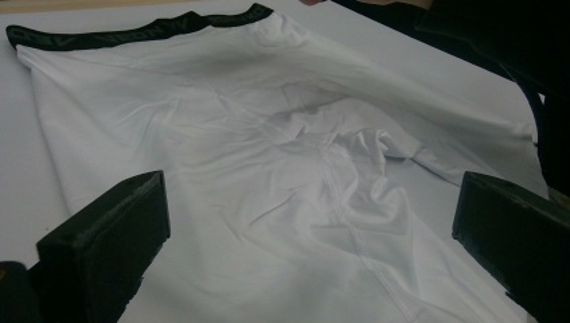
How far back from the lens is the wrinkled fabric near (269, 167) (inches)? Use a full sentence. By my estimate, the wrinkled fabric near (269, 167) is 8.7 in from the camera.
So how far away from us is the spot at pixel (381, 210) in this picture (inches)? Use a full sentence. The camera sees the spot at pixel (381, 210) at a depth of 8.0 in.
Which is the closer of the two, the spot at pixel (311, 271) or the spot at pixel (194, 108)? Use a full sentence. Of the spot at pixel (311, 271) and the spot at pixel (194, 108), the one in front from the camera's view is the spot at pixel (311, 271).
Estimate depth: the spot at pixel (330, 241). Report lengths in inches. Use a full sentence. Seen from the camera, the spot at pixel (330, 241) lies at a depth of 7.3 in.
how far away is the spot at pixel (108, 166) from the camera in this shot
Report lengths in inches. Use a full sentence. The range from the camera to the spot at pixel (108, 166) is 7.3 in.
